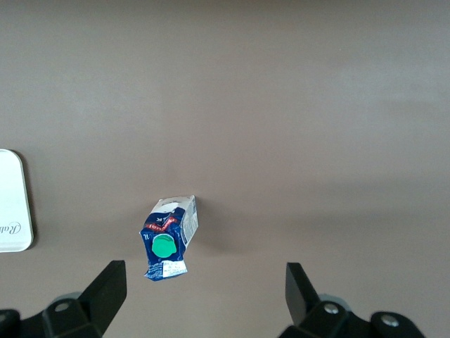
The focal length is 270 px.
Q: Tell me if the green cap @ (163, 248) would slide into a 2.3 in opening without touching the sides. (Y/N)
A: Y
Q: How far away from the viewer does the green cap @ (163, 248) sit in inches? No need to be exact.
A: 15 in
